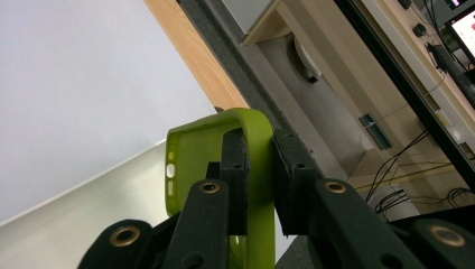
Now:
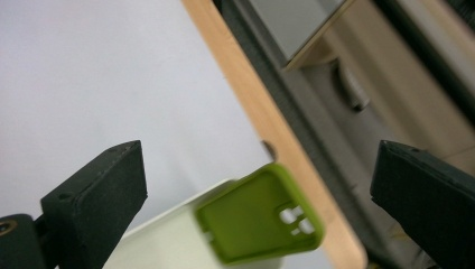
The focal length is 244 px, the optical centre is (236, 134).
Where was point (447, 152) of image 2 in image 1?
[384, 114]
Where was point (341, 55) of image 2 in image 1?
[292, 28]
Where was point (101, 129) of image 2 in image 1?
[58, 100]
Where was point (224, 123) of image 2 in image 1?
[178, 91]
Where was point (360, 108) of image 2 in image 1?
[314, 79]
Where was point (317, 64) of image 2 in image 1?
[273, 38]
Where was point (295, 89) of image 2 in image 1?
[253, 63]
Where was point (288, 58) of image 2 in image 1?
[244, 33]
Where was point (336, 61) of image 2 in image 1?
[291, 35]
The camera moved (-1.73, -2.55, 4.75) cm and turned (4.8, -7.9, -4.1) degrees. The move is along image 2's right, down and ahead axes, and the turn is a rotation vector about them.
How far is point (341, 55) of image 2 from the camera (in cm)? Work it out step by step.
Same point in image 1: (292, 28)
Lens distortion: small
Corrected for the turn = (292, 28) rotated by (-4.8, 7.9, 4.1) degrees = (333, 53)
Parallax in x = 333 - 341 = -8 px, too small to triangulate
Estimated depth ≈ 131.1 cm
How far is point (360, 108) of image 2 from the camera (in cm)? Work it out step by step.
Same point in image 1: (314, 79)
Lens distortion: small
Corrected for the turn = (314, 79) rotated by (-4.8, 7.9, 4.1) degrees = (355, 105)
Parallax in x = 355 - 360 = -5 px, too small to triangulate
Estimated depth ≈ 171.3 cm
